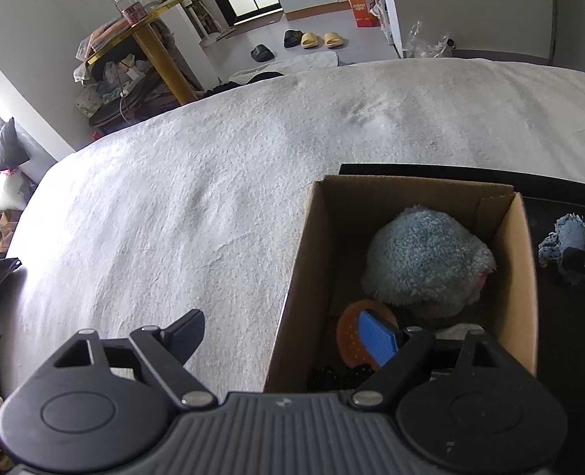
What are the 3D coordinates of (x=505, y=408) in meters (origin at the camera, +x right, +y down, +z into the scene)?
(0.052, 0.040, 0.046)

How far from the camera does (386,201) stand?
0.196 meters

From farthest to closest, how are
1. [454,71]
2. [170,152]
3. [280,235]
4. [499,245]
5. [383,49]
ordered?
1. [383,49]
2. [170,152]
3. [454,71]
4. [280,235]
5. [499,245]

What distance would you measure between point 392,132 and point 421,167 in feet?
0.357

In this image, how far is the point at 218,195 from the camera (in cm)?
37.3

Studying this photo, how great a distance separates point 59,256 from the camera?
0.455m

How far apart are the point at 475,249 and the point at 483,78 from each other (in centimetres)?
37.4

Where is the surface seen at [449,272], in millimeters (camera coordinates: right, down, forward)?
(93, 20, 153)

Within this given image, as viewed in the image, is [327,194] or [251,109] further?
[251,109]

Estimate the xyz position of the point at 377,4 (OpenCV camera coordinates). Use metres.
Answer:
(0.492, -1.323, 1.196)

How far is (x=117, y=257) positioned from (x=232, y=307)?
236 millimetres

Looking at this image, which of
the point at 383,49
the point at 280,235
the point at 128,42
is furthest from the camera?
the point at 383,49

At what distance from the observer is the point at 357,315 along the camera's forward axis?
195 mm

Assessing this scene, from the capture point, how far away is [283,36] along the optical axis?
1.696 metres

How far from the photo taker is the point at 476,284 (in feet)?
0.506

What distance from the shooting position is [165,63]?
79.2cm

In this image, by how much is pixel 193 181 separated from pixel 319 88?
254mm

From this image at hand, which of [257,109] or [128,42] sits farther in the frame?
[128,42]

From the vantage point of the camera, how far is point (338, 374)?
183 millimetres

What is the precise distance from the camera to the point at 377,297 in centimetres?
18.3

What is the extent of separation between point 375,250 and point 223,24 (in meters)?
3.023

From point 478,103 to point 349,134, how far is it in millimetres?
201

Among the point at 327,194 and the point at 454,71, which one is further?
the point at 454,71
